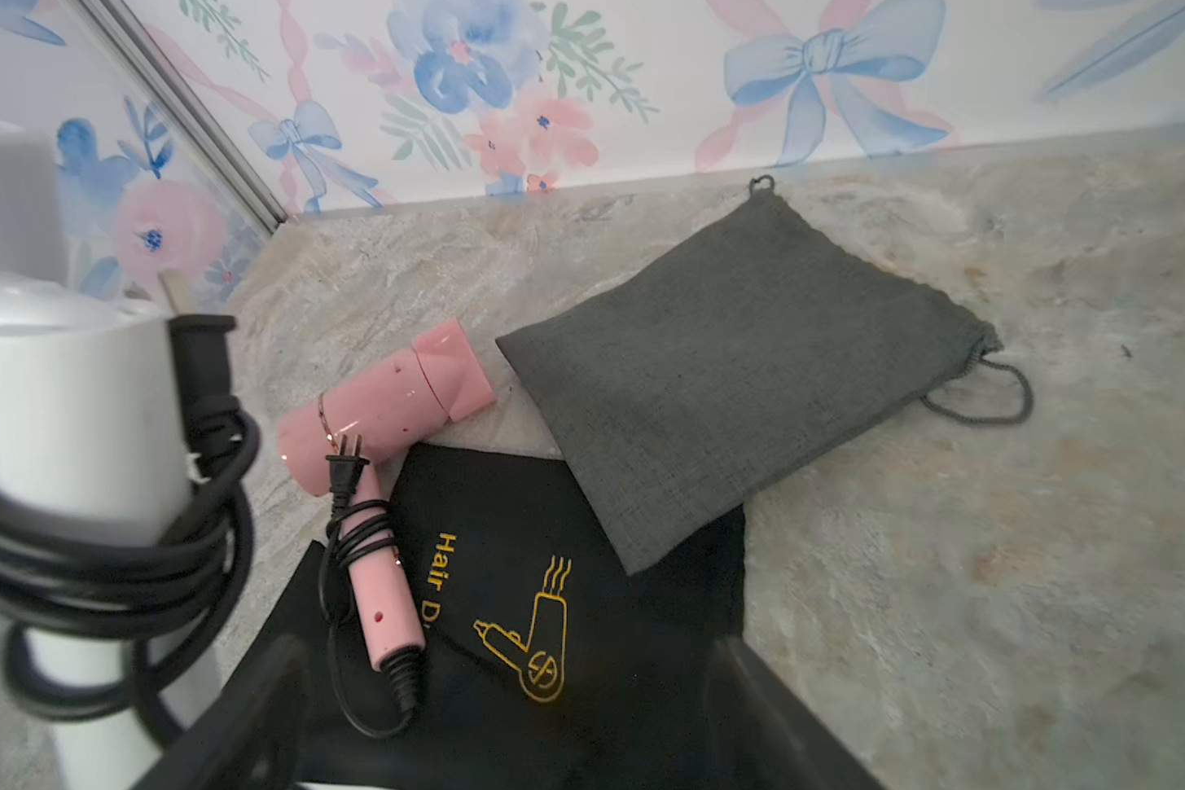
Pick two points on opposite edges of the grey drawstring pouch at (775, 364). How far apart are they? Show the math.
Physical size: about 26.2 cm
Edge pixels: (575, 478), (918, 283)
Size in the image = sqrt((918 - 575)^2 + (478 - 283)^2) = 395 px
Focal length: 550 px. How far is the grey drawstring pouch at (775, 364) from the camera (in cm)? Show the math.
Distance from the camera = focal length * physical size / size in the image = 550 * 26.2 / 395 = 36.5 cm
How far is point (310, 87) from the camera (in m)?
0.641
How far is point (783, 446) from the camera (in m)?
0.329
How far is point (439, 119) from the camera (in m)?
0.609
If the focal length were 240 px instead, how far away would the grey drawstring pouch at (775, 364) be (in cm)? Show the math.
Distance from the camera = focal length * physical size / size in the image = 240 * 26.2 / 395 = 15.9 cm
